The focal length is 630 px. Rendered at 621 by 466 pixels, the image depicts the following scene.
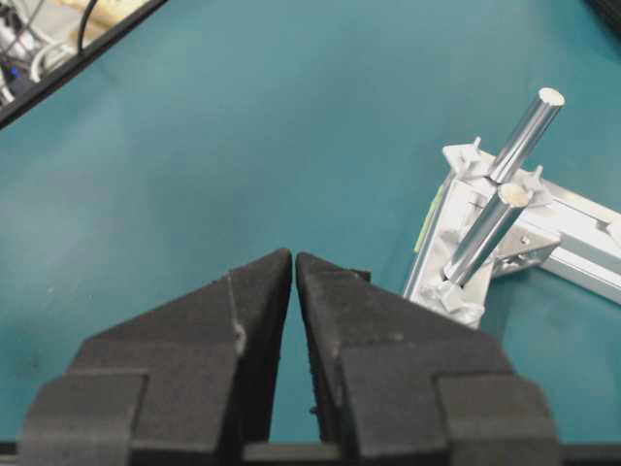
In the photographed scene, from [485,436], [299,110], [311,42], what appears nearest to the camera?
[485,436]

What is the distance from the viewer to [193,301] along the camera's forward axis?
0.100 meters

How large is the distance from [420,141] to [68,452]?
1.047 feet

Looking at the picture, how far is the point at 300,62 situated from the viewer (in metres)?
0.383

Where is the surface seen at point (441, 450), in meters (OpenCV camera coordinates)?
(0.014, 0.022, 0.067)

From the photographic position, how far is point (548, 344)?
0.949 feet

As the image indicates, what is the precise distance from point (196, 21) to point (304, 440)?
0.265 m

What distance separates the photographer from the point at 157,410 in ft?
0.231

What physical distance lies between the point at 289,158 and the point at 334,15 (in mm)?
151

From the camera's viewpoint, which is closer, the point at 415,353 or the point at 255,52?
the point at 415,353

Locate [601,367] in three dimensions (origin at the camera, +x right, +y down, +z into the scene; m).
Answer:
(0.134, 0.057, 0.287)

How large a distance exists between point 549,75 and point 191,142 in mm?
270

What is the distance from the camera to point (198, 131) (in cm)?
32.4

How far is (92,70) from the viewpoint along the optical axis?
1.091ft

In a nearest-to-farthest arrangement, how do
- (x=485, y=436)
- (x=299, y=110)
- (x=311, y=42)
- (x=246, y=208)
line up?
1. (x=485, y=436)
2. (x=246, y=208)
3. (x=299, y=110)
4. (x=311, y=42)

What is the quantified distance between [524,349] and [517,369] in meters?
0.012

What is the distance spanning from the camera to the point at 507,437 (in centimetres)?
6.8

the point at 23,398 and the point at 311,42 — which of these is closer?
the point at 23,398

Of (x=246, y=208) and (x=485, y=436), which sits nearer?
(x=485, y=436)

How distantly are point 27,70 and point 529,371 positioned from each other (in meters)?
0.282

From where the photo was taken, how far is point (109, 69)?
0.337 metres

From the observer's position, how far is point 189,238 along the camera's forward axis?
278 millimetres

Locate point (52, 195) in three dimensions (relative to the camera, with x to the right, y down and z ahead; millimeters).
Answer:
(-111, -20, 275)
